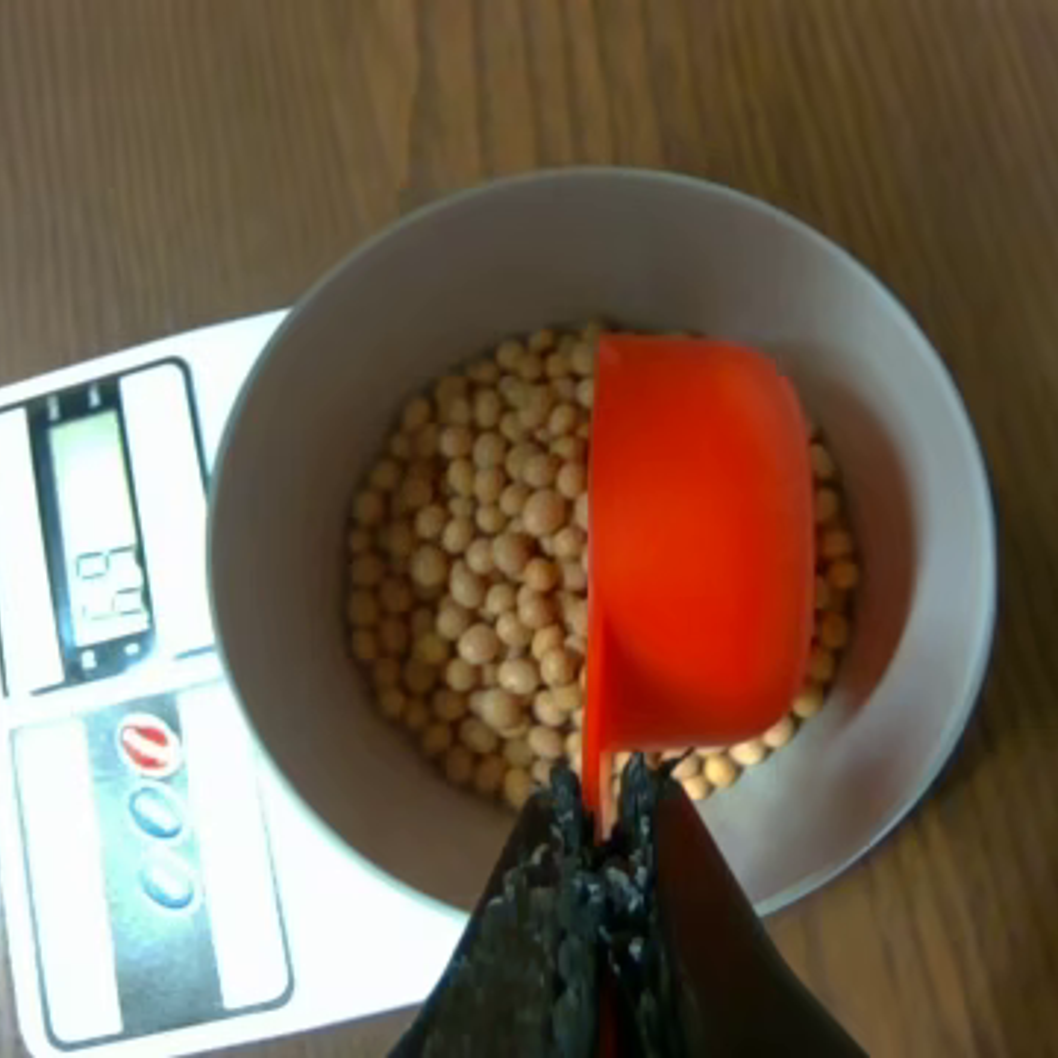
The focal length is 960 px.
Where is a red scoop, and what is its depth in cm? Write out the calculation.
Location: (700, 533)
Endpoints: (696, 744), (705, 341)
Size in pixels = sqrt((705 - 696)**2 + (744 - 341)**2) = 403 px
Physical size ~ 5.4 cm
Distance from the camera = focal length * physical size / size in pixels = 960 * 5.4 / 403 = 12.9 cm
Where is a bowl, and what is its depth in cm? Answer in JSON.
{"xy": [656, 251], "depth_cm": 16.8}
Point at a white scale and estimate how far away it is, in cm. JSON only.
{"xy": [213, 930], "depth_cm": 19.5}
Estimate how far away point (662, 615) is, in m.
0.12
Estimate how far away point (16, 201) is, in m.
0.25
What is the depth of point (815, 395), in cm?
17.3
